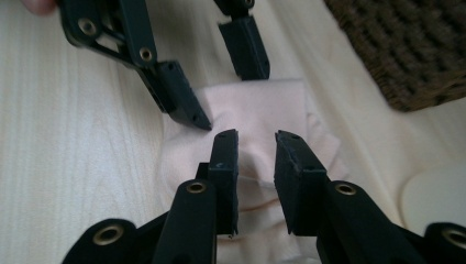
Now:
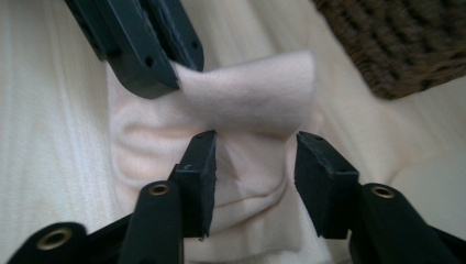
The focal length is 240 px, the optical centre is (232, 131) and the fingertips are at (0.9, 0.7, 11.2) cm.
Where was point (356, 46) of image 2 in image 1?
[376, 62]
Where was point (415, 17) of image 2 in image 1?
[431, 39]
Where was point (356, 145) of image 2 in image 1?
[372, 152]
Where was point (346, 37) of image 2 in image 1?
[366, 54]
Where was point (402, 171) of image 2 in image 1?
[414, 177]
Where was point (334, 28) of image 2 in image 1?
[355, 44]
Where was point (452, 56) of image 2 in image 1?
[464, 75]
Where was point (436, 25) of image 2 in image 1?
[450, 48]
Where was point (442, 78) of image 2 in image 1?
[455, 95]
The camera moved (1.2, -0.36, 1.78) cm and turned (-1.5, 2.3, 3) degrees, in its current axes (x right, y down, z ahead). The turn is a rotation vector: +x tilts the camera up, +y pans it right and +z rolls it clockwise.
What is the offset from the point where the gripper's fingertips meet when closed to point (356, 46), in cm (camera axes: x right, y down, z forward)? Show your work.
Match in image 1: (376, 62)
Lens distortion: small
With the camera's turn undone = (376, 62) rotated by (1.5, -2.3, -3) degrees = (360, 50)
Parallax in x = 360 - 356 = 4 px, too small to triangulate
Depth by eye: about 15.4 cm
Right of the camera = (x - centre x) * depth / focal length = (356 - 232) * 15.4 / 240 = 8.0 cm
Down from the camera = (y - centre y) * depth / focal length = (46 - 131) * 15.4 / 240 = -5.5 cm
Offset = (right, down, depth) - fingertips = (8.0, -5.5, 15.4) - (0.9, 0.7, 11.2) = (7.1, -6.2, 4.2) cm
Would the fingertips close on that exact spot? no
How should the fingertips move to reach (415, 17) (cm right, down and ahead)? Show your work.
Match in image 1: (431, 39)
Lens distortion: small
With the camera's turn undone = (431, 39) rotated by (1.5, -2.3, -3) degrees = (412, 25)
Parallax in y = 25 - 17 = 8 px, too small to triangulate
Depth by eye: about 11.9 cm
Right of the camera: about 9.2 cm
Down from the camera: about -5.8 cm
Offset = (right, down, depth) - fingertips = (9.2, -5.8, 11.9) - (0.9, 0.7, 11.2) = (8.3, -6.5, 0.7) cm
Would the fingertips close on that exact spot? no
